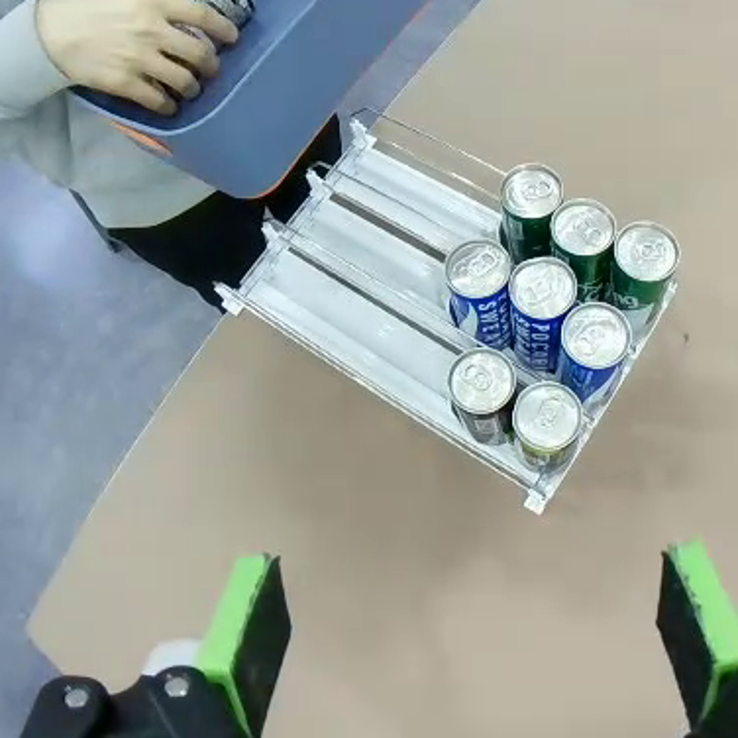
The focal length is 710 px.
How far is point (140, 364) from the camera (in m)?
1.657
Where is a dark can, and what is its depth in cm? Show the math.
Location: (481, 375)
Edges: (450, 396), (513, 396)
Span in pixels = 513 − 450 = 63 px
Real span ≈ 4.6 cm
Distance = focal length × real span ÷ span in pixels = 710 × 4.6 ÷ 63 = 51.8 cm
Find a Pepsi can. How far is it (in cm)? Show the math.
Location: (477, 267)
Edges: (450, 295), (507, 293)
Span in pixels = √((507 − 450)² + (295 − 293)²) = 57 px
Real span ≈ 4.4 cm
Distance = focal length × real span ÷ span in pixels = 710 × 4.4 ÷ 57 = 54.8 cm
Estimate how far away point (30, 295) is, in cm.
175.5
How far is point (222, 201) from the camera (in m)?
0.768
